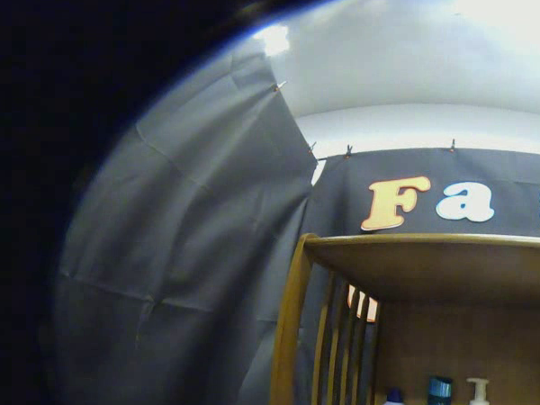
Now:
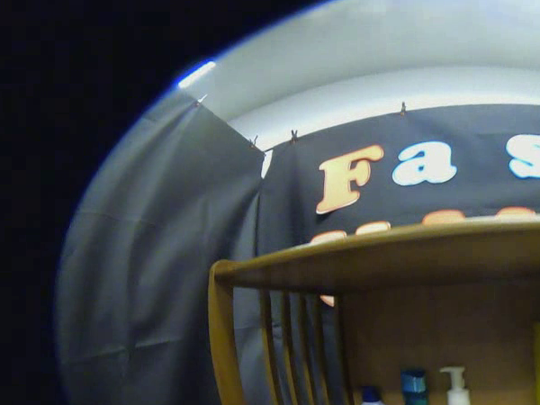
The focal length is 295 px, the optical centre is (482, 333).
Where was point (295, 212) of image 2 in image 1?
[339, 226]
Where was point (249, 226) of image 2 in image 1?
[293, 228]
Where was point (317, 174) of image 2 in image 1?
[366, 192]
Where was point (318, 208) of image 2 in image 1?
[363, 225]
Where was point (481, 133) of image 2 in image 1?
[519, 181]
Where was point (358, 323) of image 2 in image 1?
[395, 330]
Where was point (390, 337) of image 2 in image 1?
[424, 346]
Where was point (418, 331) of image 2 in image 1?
[450, 344]
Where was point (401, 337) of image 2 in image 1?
[435, 347]
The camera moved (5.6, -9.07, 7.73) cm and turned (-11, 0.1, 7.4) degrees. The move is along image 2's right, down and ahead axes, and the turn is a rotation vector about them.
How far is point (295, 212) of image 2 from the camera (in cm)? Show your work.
In image 1: (339, 226)
Lens distortion: too large to triangulate
Depth ~ 90.6 cm
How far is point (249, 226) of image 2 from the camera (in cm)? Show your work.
In image 1: (293, 228)
Lens distortion: too large to triangulate
Depth ~ 85.9 cm
